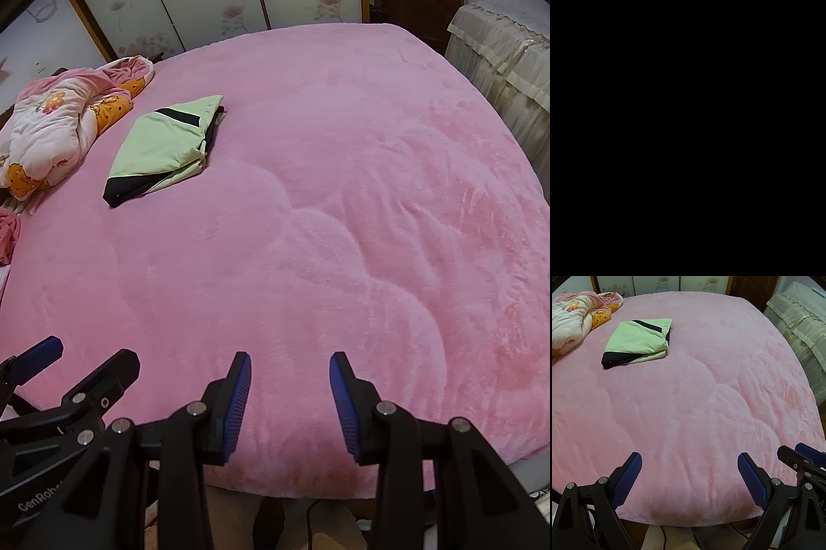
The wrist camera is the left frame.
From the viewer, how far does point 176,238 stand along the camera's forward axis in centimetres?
41.6

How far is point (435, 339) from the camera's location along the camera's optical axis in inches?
10.77

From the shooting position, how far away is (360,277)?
0.32 metres

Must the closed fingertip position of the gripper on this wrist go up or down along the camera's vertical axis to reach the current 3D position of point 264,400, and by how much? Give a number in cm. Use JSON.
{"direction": "down", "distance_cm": 11.0}

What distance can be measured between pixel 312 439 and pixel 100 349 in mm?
381

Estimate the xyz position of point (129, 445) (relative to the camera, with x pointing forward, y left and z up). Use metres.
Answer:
(0.057, 0.045, -0.050)

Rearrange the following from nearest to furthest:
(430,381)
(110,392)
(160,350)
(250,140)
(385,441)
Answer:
(385,441)
(110,392)
(430,381)
(160,350)
(250,140)

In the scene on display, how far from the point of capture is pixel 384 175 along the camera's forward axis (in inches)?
14.76

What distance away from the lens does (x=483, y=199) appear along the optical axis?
1.027ft

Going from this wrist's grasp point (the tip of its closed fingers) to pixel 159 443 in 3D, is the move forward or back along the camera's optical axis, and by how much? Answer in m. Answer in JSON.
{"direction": "back", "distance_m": 0.065}

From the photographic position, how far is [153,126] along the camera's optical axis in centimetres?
54.6

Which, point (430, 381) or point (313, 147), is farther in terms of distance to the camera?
point (313, 147)

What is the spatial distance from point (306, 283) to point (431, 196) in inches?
9.62

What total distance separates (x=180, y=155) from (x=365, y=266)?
0.40 metres

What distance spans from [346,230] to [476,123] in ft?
1.52

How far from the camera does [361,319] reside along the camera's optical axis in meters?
0.30

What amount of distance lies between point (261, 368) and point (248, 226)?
209 millimetres

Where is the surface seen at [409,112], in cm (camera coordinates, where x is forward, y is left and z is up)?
(43.3, -28.7, 36.4)

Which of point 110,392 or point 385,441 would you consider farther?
point 110,392

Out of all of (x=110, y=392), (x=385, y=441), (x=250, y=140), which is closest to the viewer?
(x=385, y=441)

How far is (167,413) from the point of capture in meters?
0.31

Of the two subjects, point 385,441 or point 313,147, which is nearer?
point 385,441

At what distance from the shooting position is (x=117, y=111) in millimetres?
766

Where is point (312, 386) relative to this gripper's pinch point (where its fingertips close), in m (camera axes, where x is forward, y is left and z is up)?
(0.160, -0.035, -0.089)

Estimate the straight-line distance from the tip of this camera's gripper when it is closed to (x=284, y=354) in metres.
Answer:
0.19

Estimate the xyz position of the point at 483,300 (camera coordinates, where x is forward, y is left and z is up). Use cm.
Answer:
(27.3, -28.6, -3.1)

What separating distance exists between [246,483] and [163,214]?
1.513 feet
